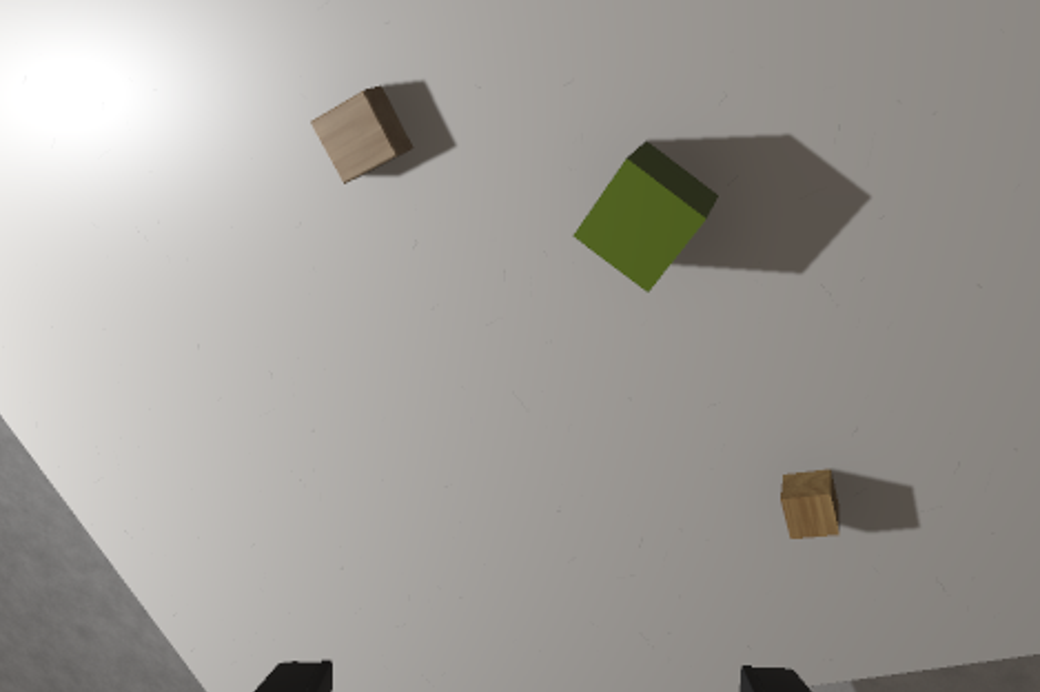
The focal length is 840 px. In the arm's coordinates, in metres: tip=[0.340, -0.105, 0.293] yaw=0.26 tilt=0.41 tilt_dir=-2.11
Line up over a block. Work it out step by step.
Block: pixel (646, 216)
Going straight down, the gripper lands at: (733, 218)
Gap right in the picture ≈ -0.033 m
Gap up in the picture ≈ 0.009 m
Picture right, in the arm's axes = (cos(yaw), sin(yaw)) = (cos(0.26), sin(0.26)) = (0.966, 0.257)
Picture up, in the arm's axes = (-sin(yaw), cos(yaw)) = (-0.257, 0.966)
Move = gap right · picture right + gap up · picture up = -0.033 · (0.966, 0.257) + 0.009 · (-0.257, 0.966) = (-0.034, 0.000) m
Goal = tip + move = (0.340, -0.105) + (-0.034, 0.000) = (0.306, -0.105) m
Distance to move = √((-0.034)² + 0.000²) = 0.034 m
Lined up before the move (within 0.02 m)? 0.034 ≥ 0.02, so no
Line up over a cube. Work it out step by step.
Cube: pixel (810, 504)
Going straight down, the gripper lands at: (733, 218)
Gap right in the picture ≈ 0.056 m
Gap up in the picture ≈ -0.134 m
Picture right, in the arm's axes = (cos(yaw), sin(yaw)) = (cos(0.26), sin(0.26)) = (0.966, 0.257)
Picture up, in the arm's axes = (-sin(yaw), cos(yaw)) = (-0.257, 0.966)
Move = gap right · picture right + gap up · picture up = 0.056 · (0.966, 0.257) + (-0.134) · (-0.257, 0.966) = (0.089, -0.115) m
Goal = tip + move = (0.340, -0.105) + (0.089, -0.115) = (0.429, -0.220) m
Distance to move = √(0.089² + (-0.115)²) = 0.145 m
Lined up before the move (within 0.02 m)? 0.145 ≥ 0.02, so no
